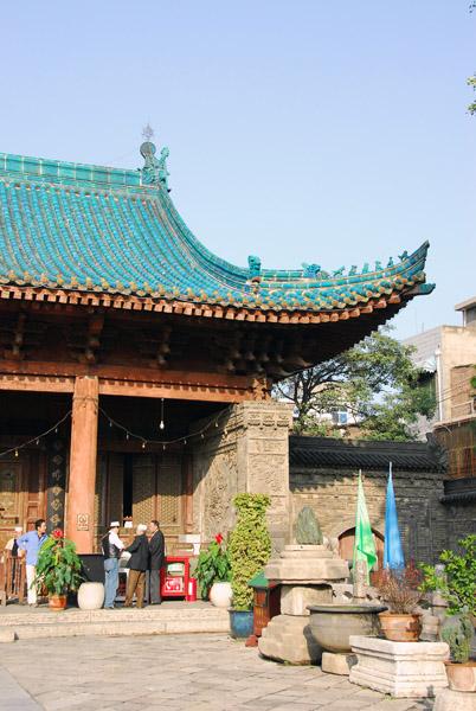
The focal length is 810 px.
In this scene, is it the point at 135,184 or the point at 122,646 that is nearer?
the point at 122,646

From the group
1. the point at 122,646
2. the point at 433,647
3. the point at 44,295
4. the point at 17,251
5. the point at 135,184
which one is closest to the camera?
the point at 433,647

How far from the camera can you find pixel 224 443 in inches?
611

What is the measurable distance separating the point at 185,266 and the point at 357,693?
1024cm

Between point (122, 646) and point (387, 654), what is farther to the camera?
point (122, 646)

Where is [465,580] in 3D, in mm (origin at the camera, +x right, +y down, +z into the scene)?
(2344, 2307, 8359)

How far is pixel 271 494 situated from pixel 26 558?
4211mm

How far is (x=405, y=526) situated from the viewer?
65.0 ft

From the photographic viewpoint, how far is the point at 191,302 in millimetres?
12938

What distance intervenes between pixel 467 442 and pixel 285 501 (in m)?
17.9

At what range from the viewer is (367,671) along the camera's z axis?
742 cm

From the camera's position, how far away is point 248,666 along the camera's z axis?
28.3 ft

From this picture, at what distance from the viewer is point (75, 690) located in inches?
291

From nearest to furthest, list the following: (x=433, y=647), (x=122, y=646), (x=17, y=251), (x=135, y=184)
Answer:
(x=433, y=647) → (x=122, y=646) → (x=17, y=251) → (x=135, y=184)

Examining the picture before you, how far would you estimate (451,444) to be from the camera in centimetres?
3159

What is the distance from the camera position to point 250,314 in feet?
43.6

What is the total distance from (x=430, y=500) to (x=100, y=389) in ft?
32.3

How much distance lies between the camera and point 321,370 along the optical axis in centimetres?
2770

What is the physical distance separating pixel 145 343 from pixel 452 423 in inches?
799

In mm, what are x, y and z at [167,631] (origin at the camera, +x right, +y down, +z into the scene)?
(-1039, 4061, 11992)

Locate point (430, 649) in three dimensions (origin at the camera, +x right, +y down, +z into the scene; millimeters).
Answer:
(1680, 2569, 7098)

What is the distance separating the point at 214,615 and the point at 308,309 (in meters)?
5.08

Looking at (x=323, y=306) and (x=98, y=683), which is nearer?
(x=98, y=683)
